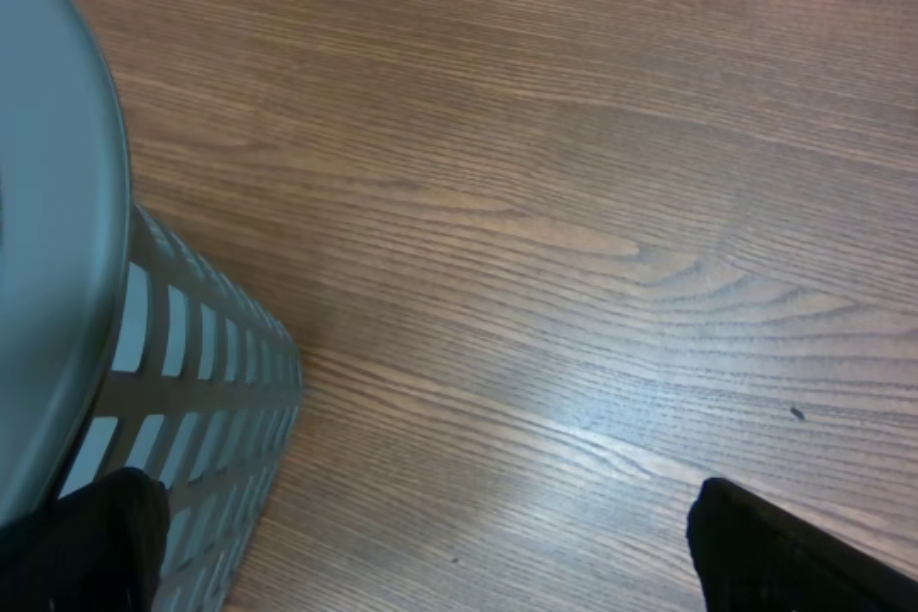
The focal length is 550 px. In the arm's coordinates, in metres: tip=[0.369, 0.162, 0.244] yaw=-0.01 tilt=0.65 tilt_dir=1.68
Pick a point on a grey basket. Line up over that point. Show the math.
Grey basket: at (60, 320)
Where the gripper would land: (458, 441)
Offset right in the image ≈ -0.049 m
Offset up in the image ≈ 0.028 m
Image right, in the arm's axes = (cos(yaw), sin(yaw)) = (cos(-0.01), sin(-0.01)) = (1.000, -0.010)
Image up, in the arm's axes = (-sin(yaw), cos(yaw)) = (0.010, 1.000)
Move = offset right × image right + offset up × image up = -0.049 × (1.000, -0.010) + 0.028 × (0.010, 1.000) = (-0.049, 0.028) m
Target = tip + move = (0.369, 0.162) + (-0.049, 0.028) = (0.320, 0.190) m
Length of the move = √((-0.049)² + 0.028²) = 0.056 m
Lined up before the move (within 0.02 m)? 0.056 ≥ 0.02, so no
